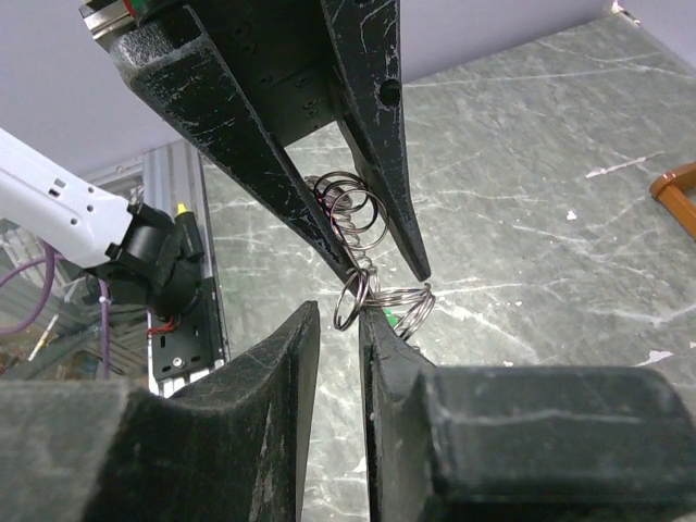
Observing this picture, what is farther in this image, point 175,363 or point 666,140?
point 666,140

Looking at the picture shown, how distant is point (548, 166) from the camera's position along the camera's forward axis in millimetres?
552

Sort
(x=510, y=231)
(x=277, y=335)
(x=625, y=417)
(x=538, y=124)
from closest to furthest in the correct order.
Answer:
(x=625, y=417) < (x=277, y=335) < (x=510, y=231) < (x=538, y=124)

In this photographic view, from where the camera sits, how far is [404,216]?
155 mm

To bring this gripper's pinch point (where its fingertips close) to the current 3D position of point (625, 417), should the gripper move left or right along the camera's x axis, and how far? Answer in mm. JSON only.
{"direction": "right", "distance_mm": 24}

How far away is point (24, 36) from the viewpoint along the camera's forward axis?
514 mm

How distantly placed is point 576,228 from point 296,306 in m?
0.342

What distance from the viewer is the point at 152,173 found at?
662 millimetres

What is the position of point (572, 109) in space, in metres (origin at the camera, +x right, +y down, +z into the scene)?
(0.304, -0.209, 0.596)

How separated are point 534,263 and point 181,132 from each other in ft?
1.481

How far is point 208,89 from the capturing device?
104 mm

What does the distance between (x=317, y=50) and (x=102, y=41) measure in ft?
0.201

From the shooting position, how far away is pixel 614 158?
0.542 m

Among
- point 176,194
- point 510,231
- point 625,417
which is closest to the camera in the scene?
point 625,417

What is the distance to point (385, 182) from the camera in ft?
0.476

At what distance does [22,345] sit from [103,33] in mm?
1191

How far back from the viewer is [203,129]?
112mm

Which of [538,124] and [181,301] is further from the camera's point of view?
[538,124]

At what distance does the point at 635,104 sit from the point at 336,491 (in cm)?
61.7

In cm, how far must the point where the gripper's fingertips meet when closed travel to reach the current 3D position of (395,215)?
3.7

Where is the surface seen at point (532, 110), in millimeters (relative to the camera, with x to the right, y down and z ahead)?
(252, -211, 607)

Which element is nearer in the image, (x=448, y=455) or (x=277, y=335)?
(x=448, y=455)

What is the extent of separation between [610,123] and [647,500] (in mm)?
663

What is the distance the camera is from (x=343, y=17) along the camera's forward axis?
0.104m

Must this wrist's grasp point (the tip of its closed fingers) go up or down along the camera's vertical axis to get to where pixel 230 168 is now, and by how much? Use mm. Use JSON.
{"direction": "up", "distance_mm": 43}

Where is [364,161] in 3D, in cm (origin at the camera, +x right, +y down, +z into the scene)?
(0.3, -3.4, 15.0)

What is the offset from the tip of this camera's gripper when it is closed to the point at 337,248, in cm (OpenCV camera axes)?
(-0.4, -2.0, 0.6)
